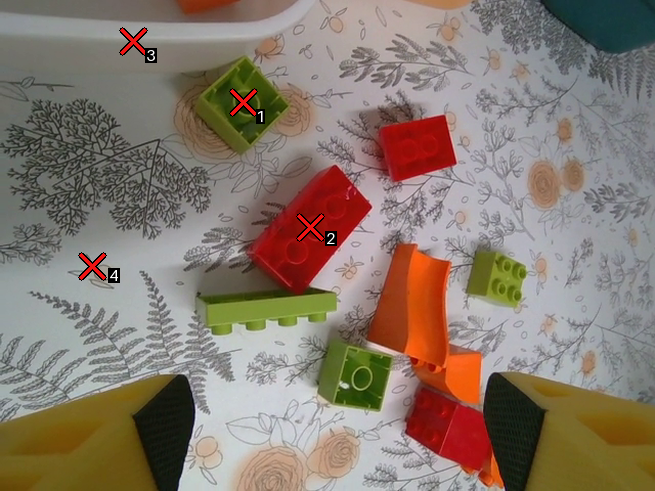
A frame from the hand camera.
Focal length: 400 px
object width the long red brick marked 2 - 34 millimetres
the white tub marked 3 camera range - 134 millimetres
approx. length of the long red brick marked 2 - 65 millimetres
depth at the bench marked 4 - 178 millimetres
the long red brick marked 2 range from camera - 204 millimetres
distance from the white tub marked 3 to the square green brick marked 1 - 64 millimetres
